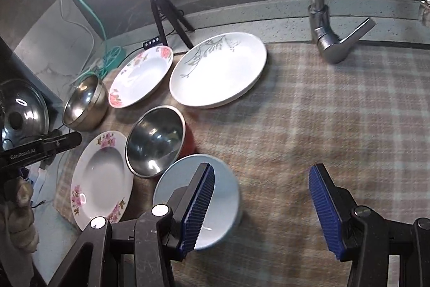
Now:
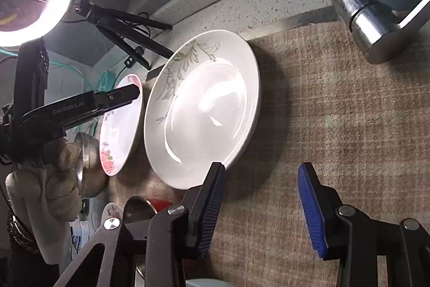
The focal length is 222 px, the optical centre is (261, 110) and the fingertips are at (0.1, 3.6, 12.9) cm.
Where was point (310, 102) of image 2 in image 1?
[289, 76]
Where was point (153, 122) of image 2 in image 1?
[178, 76]
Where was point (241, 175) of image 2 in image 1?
[239, 108]
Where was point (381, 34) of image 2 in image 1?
[330, 45]
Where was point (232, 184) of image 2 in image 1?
[231, 112]
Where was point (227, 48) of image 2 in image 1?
[245, 45]
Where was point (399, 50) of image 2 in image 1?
[341, 58]
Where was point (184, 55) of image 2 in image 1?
[213, 42]
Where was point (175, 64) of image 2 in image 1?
[204, 46]
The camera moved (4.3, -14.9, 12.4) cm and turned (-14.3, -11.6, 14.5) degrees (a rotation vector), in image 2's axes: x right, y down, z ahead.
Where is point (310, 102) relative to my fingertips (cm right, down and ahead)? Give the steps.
Match in image 1: (289, 76)
Lens distortion: small
Corrected for the turn = (289, 76) rotated by (14.3, 11.6, -14.5) degrees = (322, 0)
Parallax in y = 0 - 102 = -102 px
Pixels from centre = 0 - 110 = -110 px
Depth = (focal length · move down - pixels from centre · move ahead) / parallax = (222 · (-14.9) - (-110) · 12.4) / (-102) = (-3307.8 - (-1364)) / (-102) = -1943.8 / (-102) = 19.1 cm
Right of the camera = (x - centre x) · depth / focal length = (310 - 261) · 19.1 / 222 = 4.2 cm
Down from the camera = (y - centre y) · depth / focal length = (102 - 110) · 19.1 / 222 = -0.7 cm
Offset = (right, down, depth) - fingertips = (4.2, -0.7, 19.1) - (0.1, 3.6, 12.9) = (4.1, -4.3, 6.2) cm
Would the fingertips close on that exact spot? no
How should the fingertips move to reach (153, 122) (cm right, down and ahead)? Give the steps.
Match in image 1: (178, 76)
Lens distortion: significant, but it mostly cancels in the depth
Corrected for the turn = (178, 76) rotated by (14.3, 11.6, -14.5) degrees = (210, 37)
Parallax in y = 37 - 122 = -85 px
Pixels from centre = 37 - 110 = -73 px
Depth = (focal length · move down - pixels from centre · move ahead) / parallax = (222 · (-14.9) - (-73) · 12.4) / (-85) = (-3307.8 - (-905.2)) / (-85) = -2402.6 / (-85) = 28.3 cm
Right of the camera ≈ -15.0 cm
Down from the camera ≈ 1.7 cm
Offset = (right, down, depth) - fingertips = (-15.0, 1.7, 28.3) - (0.1, 3.6, 12.9) = (-15.1, -1.9, 15.4) cm
Would the fingertips close on that exact spot? no
